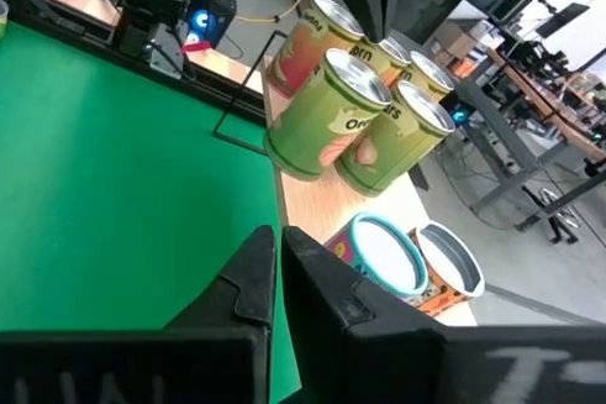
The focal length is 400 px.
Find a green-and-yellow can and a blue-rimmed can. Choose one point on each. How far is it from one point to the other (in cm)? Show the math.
Green-and-yellow can: pixel (342, 99), depth ≈ 31.8 cm
Blue-rimmed can: pixel (372, 245), depth ≈ 26.7 cm
Gap in the image plane ≈ 10.7 cm
Depth gap = 31.8 − 26.7 = 5.1 cm
Total distance = √(gap in the image plane² + depth gap²) = √(10.7² + 5.1²) = 11.9 cm
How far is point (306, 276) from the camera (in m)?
0.077
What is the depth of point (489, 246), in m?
2.829
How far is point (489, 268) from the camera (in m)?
2.605
